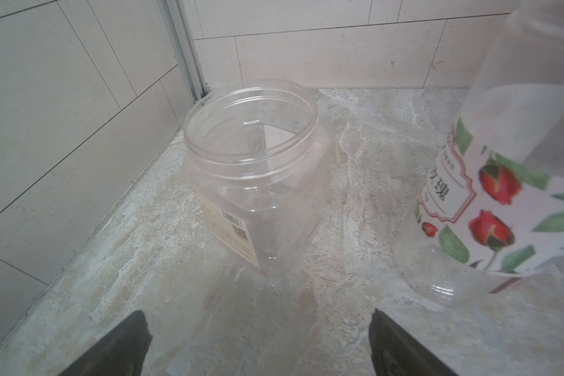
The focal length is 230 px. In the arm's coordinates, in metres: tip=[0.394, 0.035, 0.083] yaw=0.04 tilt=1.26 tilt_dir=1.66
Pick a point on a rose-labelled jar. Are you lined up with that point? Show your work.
Rose-labelled jar: pixel (508, 193)
Spot straight below the gripper: (274, 358)
Error right in the image ≈ 0.100 m
Error up in the image ≈ 0.030 m
Image right, in the arm's axes = (cos(yaw), sin(yaw)) = (cos(0.04), sin(0.04)) = (0.999, 0.040)
Image up, in the arm's axes = (-sin(yaw), cos(yaw)) = (-0.040, 0.999)
Move = error right · image right + error up · image up = 0.100 · (0.999, 0.040) + 0.030 · (-0.040, 0.999) = (0.099, 0.034) m
Goal = tip + move = (0.394, 0.035) + (0.099, 0.034) = (0.493, 0.069) m
Distance to move = √(0.099² + 0.034²) = 0.105 m
Lined up (within 0.02 m)? 0.105 ≥ 0.02, so no
